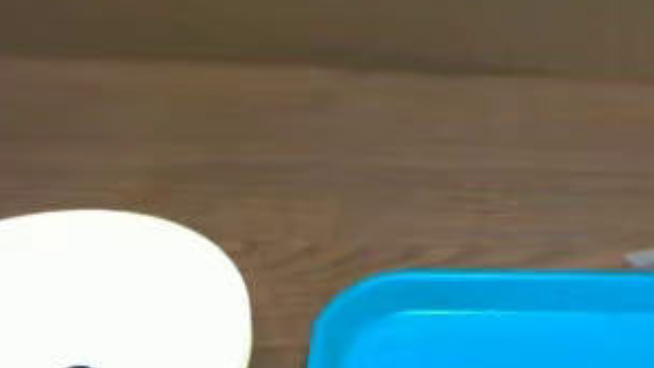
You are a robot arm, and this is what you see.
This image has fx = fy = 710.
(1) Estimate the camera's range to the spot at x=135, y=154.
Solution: It's 49.7 centimeters away.
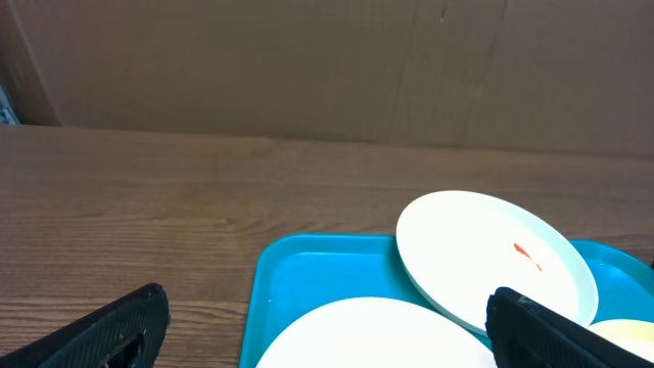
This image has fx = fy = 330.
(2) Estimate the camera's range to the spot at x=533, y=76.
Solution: It's 57.4 centimeters away.
